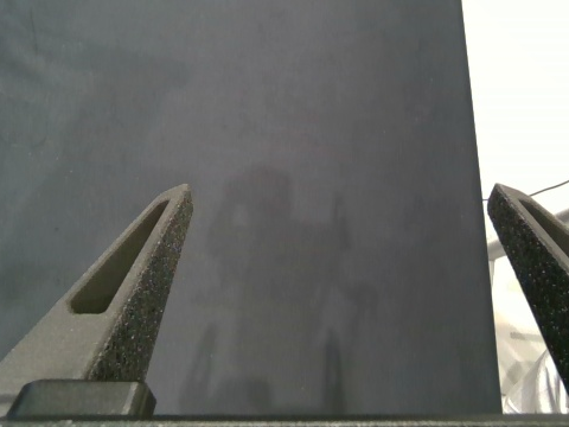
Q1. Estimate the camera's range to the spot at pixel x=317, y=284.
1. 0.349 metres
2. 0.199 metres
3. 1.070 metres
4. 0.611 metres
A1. 1. 0.349 metres

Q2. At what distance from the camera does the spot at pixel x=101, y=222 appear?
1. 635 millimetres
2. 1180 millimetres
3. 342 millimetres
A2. 3. 342 millimetres

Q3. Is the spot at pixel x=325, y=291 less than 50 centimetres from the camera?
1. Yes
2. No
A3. 1. Yes

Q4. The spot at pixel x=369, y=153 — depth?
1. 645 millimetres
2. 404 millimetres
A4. 2. 404 millimetres

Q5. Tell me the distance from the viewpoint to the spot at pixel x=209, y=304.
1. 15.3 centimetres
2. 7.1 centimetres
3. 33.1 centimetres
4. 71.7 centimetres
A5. 3. 33.1 centimetres

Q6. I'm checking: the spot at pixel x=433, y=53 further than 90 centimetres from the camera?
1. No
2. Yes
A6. 1. No

